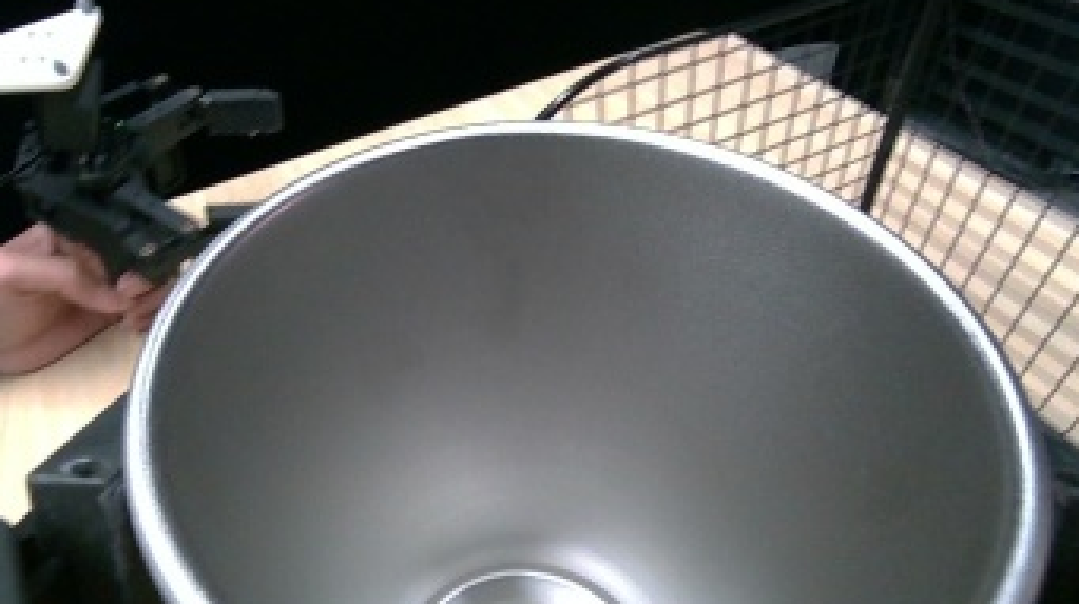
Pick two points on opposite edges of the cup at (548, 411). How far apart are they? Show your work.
Real size ≈ 7.8 cm
Opposite edges: (128, 411), (1026, 411)
Size in pixels = 1026 - 128 = 898 px
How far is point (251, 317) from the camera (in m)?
0.079
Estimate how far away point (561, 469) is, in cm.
12.2
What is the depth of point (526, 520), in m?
0.124
